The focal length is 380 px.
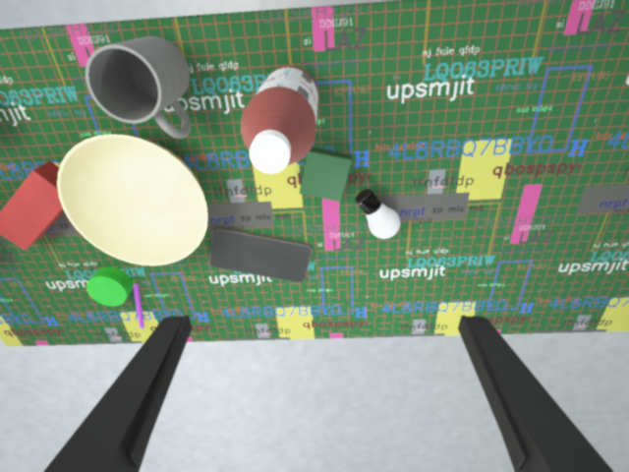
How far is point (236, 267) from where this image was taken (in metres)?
0.585

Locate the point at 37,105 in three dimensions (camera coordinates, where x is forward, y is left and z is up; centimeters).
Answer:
(46.7, 34.4, 16.2)

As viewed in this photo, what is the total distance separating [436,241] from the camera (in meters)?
0.559

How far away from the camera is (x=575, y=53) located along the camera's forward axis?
1.383ft

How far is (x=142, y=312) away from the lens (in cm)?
64.7

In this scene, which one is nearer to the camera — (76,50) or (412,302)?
(76,50)

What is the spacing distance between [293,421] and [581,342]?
161.4 centimetres

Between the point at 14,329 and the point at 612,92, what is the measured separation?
3.246ft

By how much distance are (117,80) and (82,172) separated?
0.452 feet

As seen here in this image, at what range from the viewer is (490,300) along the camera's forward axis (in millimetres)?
619

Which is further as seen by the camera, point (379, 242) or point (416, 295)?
point (416, 295)

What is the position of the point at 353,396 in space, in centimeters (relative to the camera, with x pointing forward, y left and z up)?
(212.5, -22.0, -90.9)

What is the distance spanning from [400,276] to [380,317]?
9.1cm

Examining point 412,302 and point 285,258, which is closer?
point 285,258

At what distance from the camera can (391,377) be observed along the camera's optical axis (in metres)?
2.025

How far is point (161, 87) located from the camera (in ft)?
1.204

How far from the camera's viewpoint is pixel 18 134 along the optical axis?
48.7cm
